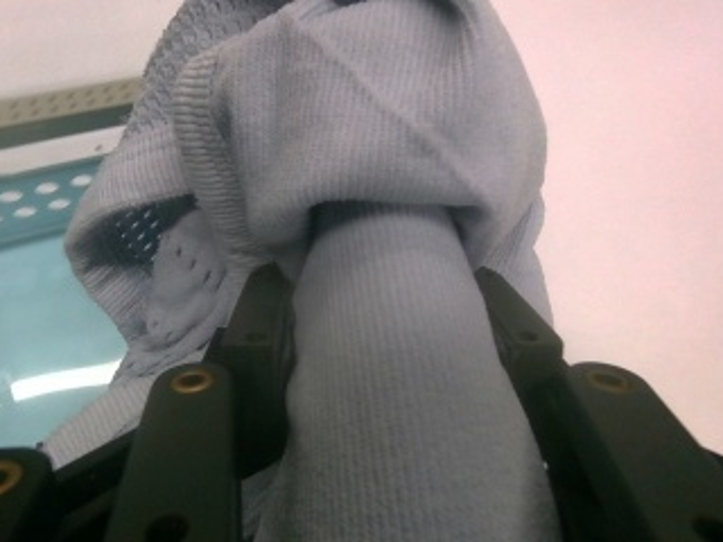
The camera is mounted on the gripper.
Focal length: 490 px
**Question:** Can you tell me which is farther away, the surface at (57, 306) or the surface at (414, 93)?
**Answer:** surface at (57, 306)

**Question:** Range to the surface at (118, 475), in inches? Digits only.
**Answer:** 2.6

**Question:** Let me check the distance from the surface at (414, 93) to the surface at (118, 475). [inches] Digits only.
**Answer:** 2.9

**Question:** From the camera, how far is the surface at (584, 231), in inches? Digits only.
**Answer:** 12.7

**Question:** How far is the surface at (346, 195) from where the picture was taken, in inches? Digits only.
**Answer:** 3.3

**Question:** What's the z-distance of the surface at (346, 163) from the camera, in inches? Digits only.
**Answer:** 3.2

